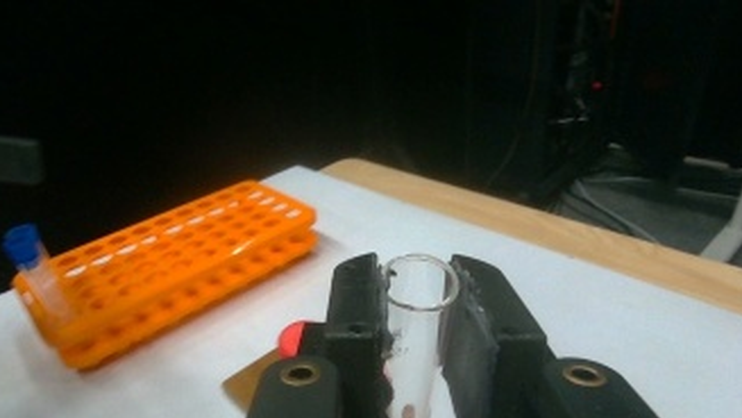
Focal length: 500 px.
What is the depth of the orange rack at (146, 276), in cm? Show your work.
True span ≈ 23.7 cm
Edge pixels: (39, 328), (301, 204)
Apparent span = √((301 - 39)² + (328 - 204)²) = 290 px
Distance from the camera = focal length × true span / apparent span = 500 × 23.7 / 290 = 40.9 cm
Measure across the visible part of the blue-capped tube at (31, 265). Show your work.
True span ≈ 6.9 cm
Edge pixels: (16, 229), (55, 318)
Apparent span = √((55 - 16)² + (318 - 229)²) = 97 px
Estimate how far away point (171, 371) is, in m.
0.372
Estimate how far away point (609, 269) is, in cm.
45.3
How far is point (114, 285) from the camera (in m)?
0.390
